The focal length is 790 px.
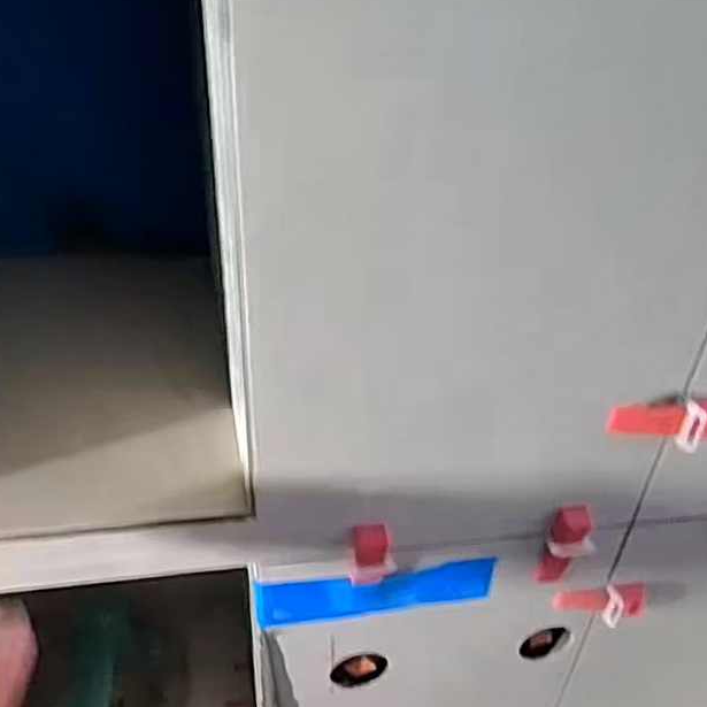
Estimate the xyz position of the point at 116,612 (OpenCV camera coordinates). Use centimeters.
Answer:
(-24.0, 26.9, 78.7)

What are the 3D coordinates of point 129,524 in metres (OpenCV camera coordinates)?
(-0.125, 0.101, 0.446)

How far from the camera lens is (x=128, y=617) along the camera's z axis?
2.601ft

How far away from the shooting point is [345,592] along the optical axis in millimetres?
505

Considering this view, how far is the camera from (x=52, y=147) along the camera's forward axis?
67.4 cm

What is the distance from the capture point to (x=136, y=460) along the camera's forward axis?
50.1 centimetres

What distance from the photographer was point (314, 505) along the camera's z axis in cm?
46.8

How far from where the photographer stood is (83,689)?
730 mm

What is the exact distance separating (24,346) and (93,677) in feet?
1.14

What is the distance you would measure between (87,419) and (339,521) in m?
0.19

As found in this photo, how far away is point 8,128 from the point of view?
66.3cm

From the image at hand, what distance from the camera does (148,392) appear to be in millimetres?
551

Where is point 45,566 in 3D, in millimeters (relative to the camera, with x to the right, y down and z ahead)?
(-166, 119, 428)

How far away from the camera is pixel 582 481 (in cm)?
49.1
